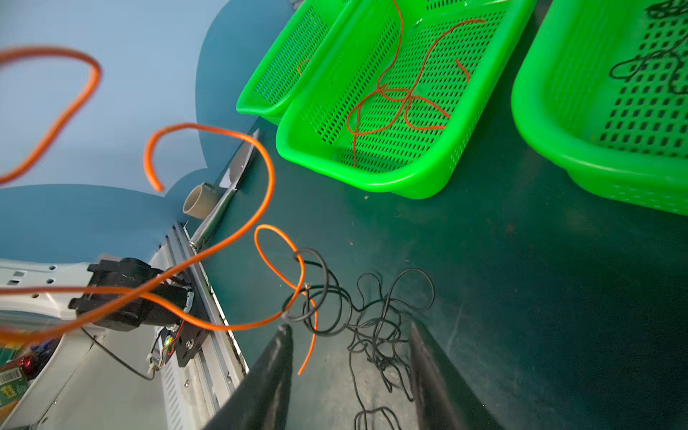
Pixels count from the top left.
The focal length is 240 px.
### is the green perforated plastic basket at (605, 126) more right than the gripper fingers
Yes.

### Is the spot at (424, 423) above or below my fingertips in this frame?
Below.

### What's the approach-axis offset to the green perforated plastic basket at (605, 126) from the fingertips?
0.158m.

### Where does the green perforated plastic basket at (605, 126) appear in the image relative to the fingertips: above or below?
Above.

